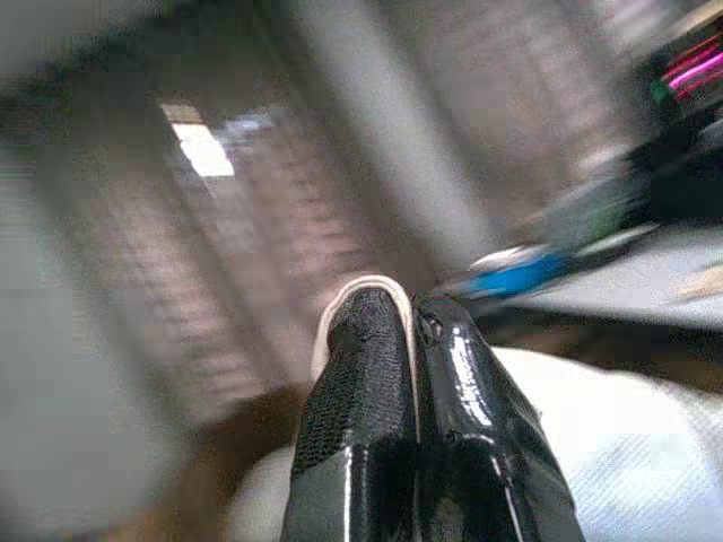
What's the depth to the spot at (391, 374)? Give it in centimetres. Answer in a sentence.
The spot at (391, 374) sits 6.7 cm from the camera.
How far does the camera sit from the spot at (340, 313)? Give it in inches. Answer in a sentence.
The spot at (340, 313) has a depth from the camera of 3.6 in.
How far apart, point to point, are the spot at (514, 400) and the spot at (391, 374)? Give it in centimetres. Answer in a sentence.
The real-world distance between the spot at (514, 400) and the spot at (391, 374) is approximately 1.7 cm.
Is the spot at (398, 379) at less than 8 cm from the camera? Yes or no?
yes
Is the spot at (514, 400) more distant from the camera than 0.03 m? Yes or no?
yes
